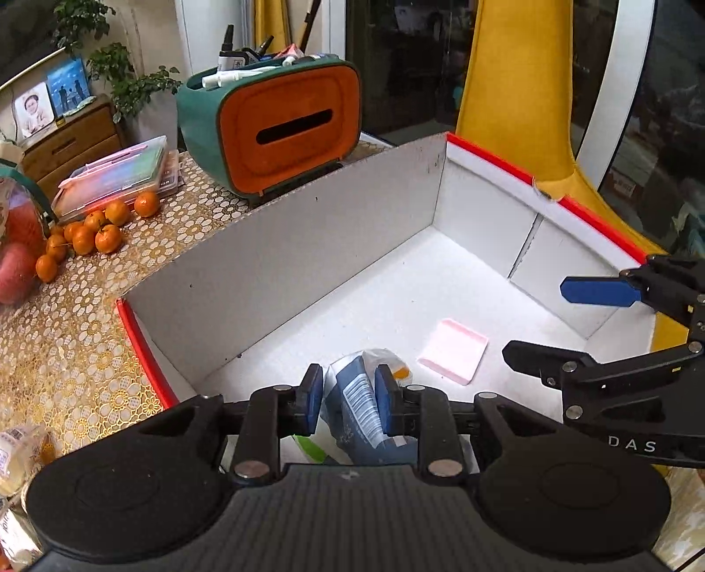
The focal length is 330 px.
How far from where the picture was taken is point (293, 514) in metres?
0.047

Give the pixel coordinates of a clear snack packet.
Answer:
(352, 391)

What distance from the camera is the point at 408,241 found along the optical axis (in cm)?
31.8

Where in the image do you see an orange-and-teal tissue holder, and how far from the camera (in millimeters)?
[281,131], 323 millimeters

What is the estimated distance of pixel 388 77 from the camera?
5.040ft

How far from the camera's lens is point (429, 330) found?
0.257 metres

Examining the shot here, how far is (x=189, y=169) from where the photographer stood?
0.431 m

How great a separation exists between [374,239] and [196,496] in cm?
25.0

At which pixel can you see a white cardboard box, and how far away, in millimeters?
(287, 263), 220 millimeters

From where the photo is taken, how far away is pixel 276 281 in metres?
0.222

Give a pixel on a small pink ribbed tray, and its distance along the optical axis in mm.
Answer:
[454,352], 238 mm

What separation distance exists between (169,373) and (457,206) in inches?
10.74

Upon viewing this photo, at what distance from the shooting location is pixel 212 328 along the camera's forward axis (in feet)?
0.661

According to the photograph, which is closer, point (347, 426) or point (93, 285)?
point (347, 426)

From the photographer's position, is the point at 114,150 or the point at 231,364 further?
the point at 114,150

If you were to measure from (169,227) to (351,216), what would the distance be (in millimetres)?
238

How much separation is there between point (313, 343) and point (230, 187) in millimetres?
189

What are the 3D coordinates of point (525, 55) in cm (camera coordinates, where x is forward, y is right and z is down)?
(28.8, 22.2, -29.8)

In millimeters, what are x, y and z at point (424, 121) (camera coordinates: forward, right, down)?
(1957, 503, -1148)

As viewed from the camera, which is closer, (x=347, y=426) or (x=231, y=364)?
(x=347, y=426)

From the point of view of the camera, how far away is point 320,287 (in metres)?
0.262
